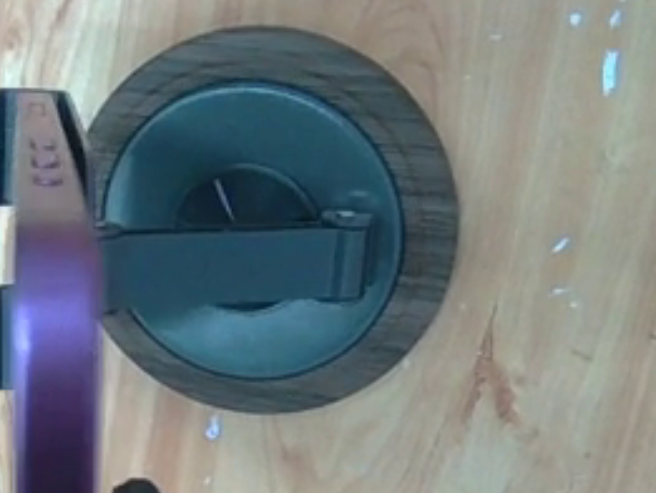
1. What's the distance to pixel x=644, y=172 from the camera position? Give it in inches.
10.0 in
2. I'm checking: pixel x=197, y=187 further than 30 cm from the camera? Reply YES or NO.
NO
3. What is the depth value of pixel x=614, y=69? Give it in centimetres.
25.0 cm
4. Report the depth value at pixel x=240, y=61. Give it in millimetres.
251 mm
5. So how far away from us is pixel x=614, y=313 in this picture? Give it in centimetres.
26.2 cm
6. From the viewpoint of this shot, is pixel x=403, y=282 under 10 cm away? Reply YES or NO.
NO
